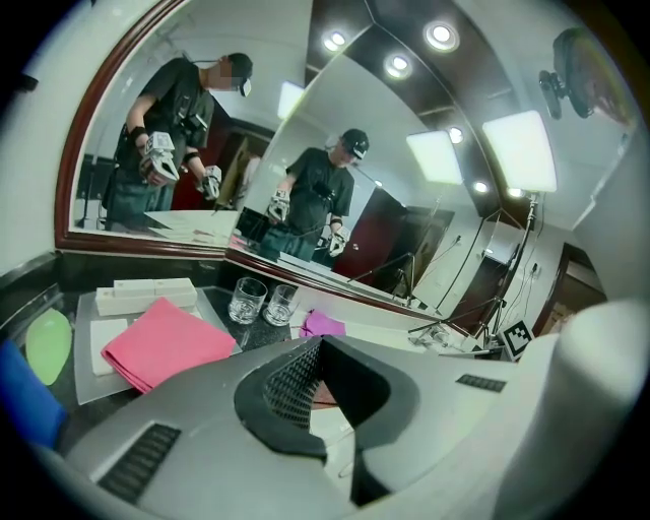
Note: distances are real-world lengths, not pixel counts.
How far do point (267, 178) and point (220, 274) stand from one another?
4.893ft

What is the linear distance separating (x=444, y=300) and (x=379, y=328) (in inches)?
43.58

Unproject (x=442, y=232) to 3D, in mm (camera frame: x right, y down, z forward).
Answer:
(1391, -288, 1491)

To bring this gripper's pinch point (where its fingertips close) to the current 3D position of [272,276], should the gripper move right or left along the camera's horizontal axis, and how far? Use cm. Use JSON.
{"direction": "left", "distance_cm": 15.0}

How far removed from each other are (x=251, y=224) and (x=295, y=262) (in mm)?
974

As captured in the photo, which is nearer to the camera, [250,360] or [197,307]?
[250,360]

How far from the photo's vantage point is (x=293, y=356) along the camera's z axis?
0.250 ft

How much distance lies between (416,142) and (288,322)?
3.928 ft

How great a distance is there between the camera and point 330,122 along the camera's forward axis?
4.689ft

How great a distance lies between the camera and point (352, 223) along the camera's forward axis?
2004mm

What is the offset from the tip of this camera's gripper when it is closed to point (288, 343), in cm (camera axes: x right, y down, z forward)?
(-3.0, 0.5, -1.5)

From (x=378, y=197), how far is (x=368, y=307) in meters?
1.763

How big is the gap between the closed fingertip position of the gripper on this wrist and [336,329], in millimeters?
420

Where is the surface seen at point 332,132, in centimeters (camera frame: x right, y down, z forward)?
(13.2, -148.7, 153.3)

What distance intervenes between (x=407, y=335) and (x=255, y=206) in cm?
179.7

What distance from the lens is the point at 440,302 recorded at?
49.95 inches

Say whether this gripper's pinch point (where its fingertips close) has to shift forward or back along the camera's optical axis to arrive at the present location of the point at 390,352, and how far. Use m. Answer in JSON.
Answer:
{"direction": "back", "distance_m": 0.037}

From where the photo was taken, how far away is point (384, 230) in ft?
6.811

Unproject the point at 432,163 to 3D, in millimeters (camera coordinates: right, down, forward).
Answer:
(741, -632, 802)

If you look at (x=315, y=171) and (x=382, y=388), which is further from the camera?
(x=315, y=171)

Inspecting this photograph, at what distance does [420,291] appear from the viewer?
4.861ft

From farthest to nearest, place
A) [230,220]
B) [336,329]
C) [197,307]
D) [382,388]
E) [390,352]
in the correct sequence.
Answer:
[336,329]
[230,220]
[197,307]
[390,352]
[382,388]

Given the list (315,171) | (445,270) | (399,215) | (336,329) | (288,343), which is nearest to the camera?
(288,343)

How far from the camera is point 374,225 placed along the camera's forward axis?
2023mm

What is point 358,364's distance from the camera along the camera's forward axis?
0.067 m

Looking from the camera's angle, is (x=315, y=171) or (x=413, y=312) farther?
(x=315, y=171)

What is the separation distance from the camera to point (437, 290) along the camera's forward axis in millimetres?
1329
